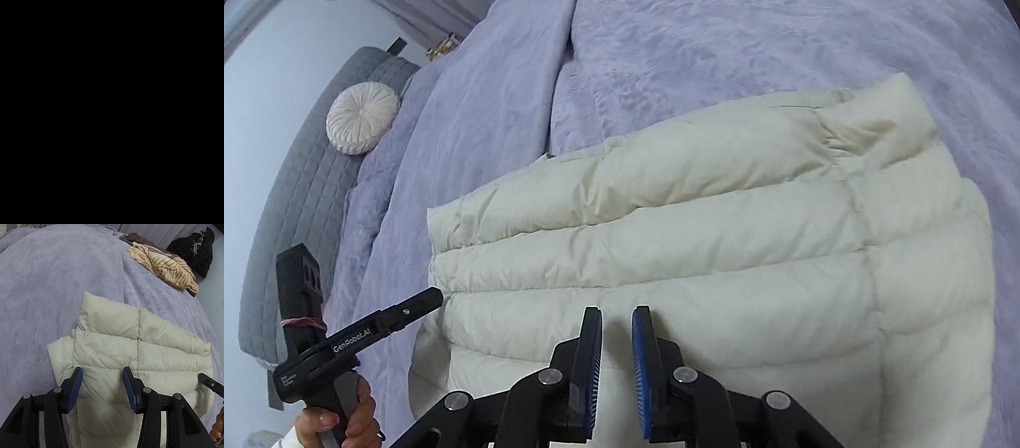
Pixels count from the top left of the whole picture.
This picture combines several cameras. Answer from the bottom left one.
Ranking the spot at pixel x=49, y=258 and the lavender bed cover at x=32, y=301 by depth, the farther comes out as the spot at pixel x=49, y=258.
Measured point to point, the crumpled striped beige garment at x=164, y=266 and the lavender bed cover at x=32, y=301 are 547 mm apart.
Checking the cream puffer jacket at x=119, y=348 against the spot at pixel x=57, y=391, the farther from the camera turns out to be the cream puffer jacket at x=119, y=348.
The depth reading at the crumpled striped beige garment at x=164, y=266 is 393 mm.
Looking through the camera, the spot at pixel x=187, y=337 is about 182 mm away.
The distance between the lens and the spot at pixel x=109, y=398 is 109 mm.
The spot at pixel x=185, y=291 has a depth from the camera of 549 mm.
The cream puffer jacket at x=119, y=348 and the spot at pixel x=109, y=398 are 63 mm apart.
